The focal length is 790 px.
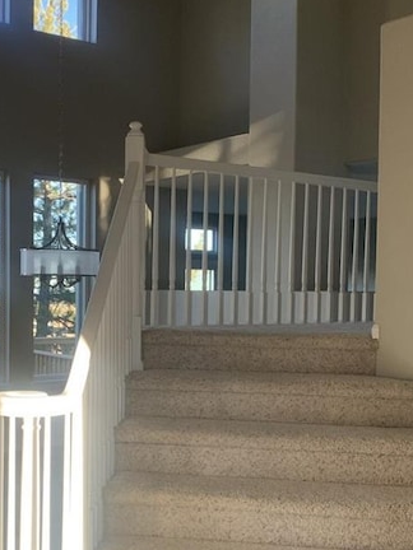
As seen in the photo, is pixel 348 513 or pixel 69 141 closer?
pixel 348 513

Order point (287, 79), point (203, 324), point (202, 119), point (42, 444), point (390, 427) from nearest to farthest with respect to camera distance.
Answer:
1. point (42, 444)
2. point (390, 427)
3. point (203, 324)
4. point (287, 79)
5. point (202, 119)

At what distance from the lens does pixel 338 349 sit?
4107mm

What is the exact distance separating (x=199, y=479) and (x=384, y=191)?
173 centimetres

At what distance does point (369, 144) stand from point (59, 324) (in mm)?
3517

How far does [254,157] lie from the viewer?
7.42 meters

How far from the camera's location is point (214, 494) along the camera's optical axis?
9.95ft

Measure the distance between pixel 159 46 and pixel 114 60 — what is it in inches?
27.9

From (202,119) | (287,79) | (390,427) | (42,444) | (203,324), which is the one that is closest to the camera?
(42,444)

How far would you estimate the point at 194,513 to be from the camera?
3.04 m

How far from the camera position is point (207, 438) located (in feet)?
10.9

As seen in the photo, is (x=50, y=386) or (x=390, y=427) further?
(x=50, y=386)

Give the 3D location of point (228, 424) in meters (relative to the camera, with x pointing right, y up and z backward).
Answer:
(0.10, -0.68, -3.56)

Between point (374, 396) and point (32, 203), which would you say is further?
point (32, 203)

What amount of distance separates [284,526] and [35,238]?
5468 mm

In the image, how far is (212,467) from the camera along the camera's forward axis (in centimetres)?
332

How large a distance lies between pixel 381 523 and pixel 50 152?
5943mm

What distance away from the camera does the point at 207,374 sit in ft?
12.9

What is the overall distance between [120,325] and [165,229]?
5355 millimetres

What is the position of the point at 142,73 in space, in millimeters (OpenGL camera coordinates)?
(-723, 2228, -8874)

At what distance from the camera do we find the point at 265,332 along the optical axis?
4.39 metres

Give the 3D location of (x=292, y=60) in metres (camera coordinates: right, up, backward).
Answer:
(0.73, 1.85, -7.06)

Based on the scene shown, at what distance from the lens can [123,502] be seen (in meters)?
3.07
